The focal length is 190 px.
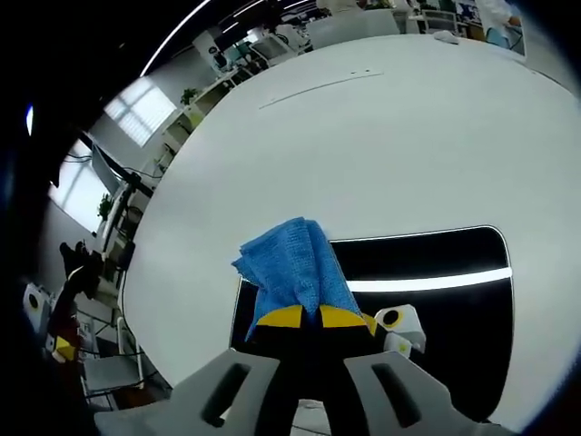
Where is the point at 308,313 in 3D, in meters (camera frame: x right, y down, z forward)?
(0.004, 0.052, 0.098)

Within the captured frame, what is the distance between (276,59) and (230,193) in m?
1.829

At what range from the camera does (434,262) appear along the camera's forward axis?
108mm

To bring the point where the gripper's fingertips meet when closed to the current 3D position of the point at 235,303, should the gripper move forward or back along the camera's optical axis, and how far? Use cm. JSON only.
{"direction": "forward", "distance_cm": 3.7}

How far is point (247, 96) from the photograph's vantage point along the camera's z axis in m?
0.542

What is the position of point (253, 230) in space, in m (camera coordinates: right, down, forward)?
(-0.052, 0.010, 0.203)

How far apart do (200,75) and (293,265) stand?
6193mm

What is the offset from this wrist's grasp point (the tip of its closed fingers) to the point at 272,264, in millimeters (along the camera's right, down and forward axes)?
(-31, -26, -4)

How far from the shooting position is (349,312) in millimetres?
93

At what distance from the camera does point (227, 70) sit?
10.419ft

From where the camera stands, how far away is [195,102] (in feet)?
8.908

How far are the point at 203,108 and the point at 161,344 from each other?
396.0 centimetres

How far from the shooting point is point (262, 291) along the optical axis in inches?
5.16

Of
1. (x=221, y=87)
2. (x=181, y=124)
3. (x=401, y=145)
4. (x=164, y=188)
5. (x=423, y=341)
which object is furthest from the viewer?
(x=181, y=124)

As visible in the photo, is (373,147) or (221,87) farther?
(221,87)

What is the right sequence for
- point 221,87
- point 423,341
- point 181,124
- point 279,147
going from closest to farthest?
point 423,341
point 279,147
point 221,87
point 181,124

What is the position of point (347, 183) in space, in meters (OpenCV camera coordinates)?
(0.044, -0.037, 0.179)

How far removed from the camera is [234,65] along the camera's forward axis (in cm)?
293.9

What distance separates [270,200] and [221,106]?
0.747 m

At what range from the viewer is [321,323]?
8.4cm

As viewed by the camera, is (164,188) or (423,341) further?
(164,188)

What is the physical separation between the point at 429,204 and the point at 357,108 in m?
0.186

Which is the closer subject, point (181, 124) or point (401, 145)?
point (401, 145)

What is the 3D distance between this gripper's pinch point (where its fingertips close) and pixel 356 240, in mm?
54

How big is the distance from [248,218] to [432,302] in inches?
7.82

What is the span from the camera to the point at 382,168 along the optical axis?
169 mm

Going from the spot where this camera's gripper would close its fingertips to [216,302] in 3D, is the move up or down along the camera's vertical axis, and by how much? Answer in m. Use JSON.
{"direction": "down", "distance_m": 0.033}
